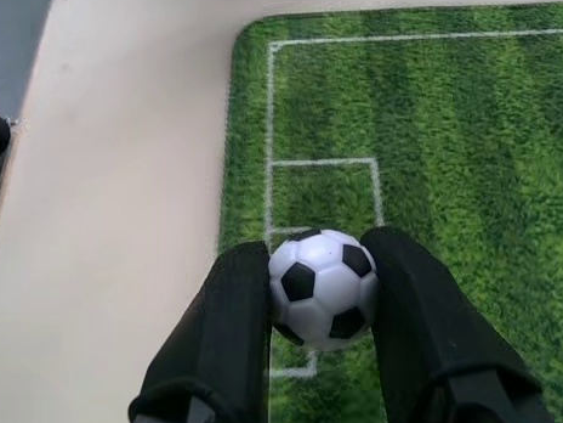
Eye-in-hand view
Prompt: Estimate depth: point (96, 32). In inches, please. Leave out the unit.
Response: 6.8

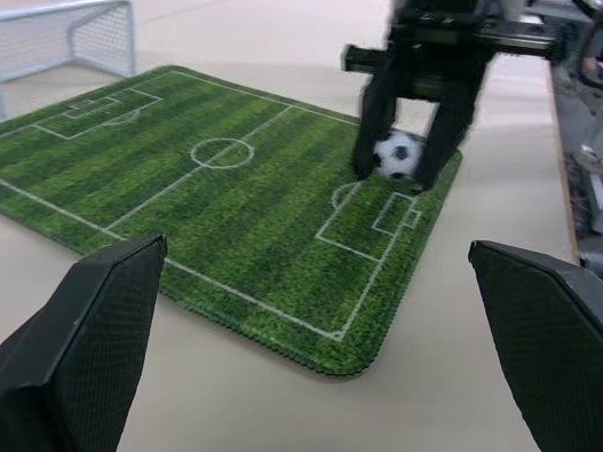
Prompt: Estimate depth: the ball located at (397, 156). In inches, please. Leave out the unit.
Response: 8.7

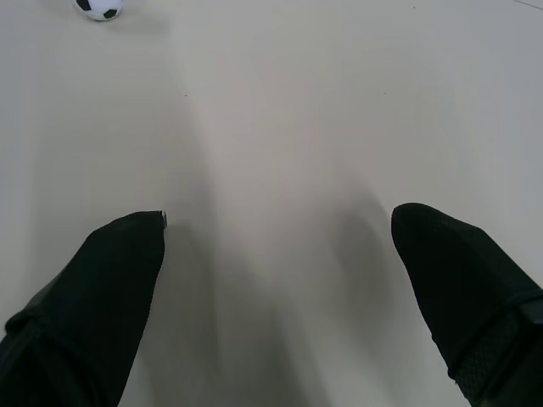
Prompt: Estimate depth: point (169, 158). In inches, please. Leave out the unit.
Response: 4.4

